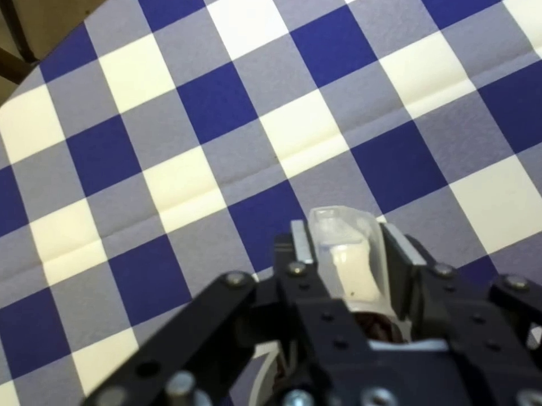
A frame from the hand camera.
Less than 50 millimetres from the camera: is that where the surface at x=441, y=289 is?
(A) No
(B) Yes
(A) No
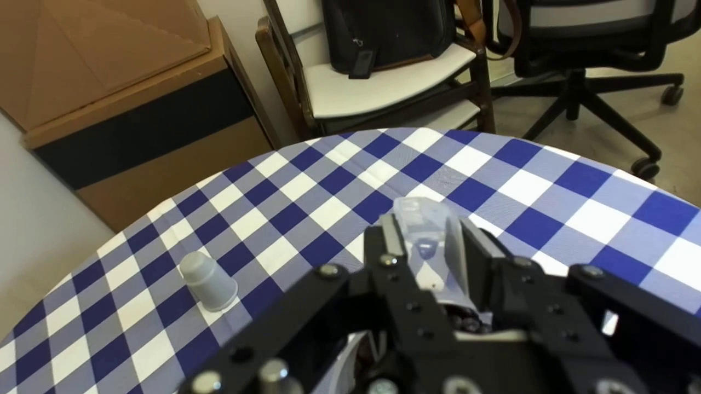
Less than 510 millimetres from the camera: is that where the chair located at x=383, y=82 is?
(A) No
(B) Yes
(A) No
